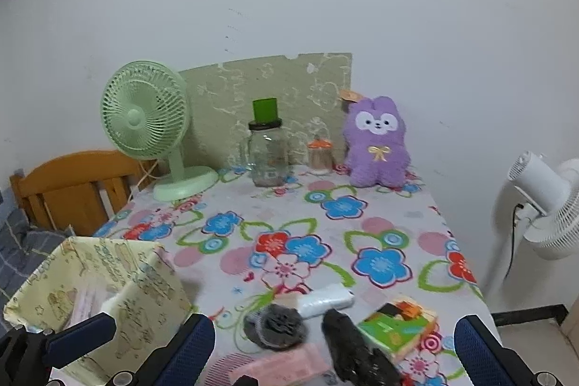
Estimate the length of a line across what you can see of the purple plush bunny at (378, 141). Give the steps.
Actual span ≈ 12.2 cm
Endpoints: (348, 144), (404, 140)
Apparent span = sqrt((404 - 348)^2 + (144 - 140)^2) = 56 px
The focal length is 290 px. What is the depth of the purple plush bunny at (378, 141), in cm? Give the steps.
Depth = focal length * actual span / apparent span = 290 * 12.2 / 56 = 63.2 cm
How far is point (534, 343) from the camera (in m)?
1.012
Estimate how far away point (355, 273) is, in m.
0.377
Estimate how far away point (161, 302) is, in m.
0.259
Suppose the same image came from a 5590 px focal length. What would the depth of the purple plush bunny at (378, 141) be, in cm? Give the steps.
Depth = focal length * actual span / apparent span = 5590 * 12.2 / 56 = 1217.8 cm
